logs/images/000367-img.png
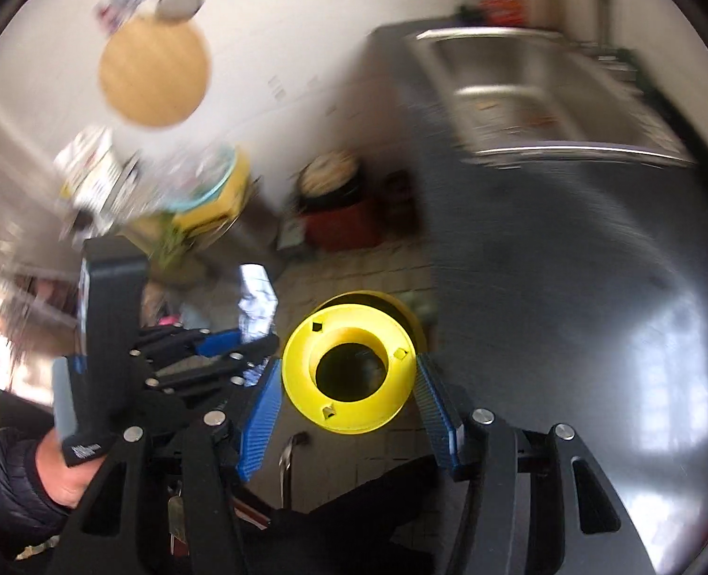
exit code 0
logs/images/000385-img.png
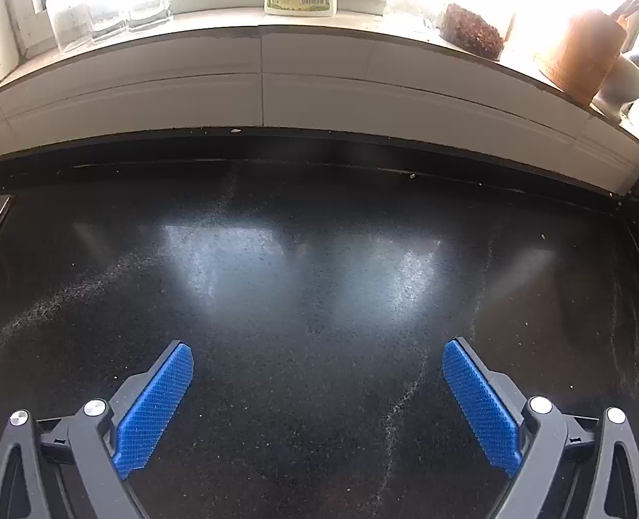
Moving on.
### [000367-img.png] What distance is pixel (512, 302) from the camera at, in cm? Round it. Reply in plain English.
The z-distance from the camera to pixel (512, 302) is 20 cm.

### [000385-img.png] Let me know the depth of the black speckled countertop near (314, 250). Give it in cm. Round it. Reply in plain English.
Measured from the camera, the black speckled countertop near (314, 250) is 31 cm away.

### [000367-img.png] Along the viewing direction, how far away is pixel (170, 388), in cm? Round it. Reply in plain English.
Judging by eye, pixel (170, 388) is 14 cm from the camera.

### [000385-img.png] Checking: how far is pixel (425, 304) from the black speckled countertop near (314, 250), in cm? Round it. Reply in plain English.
From pixel (425, 304) to the black speckled countertop near (314, 250) it is 12 cm.

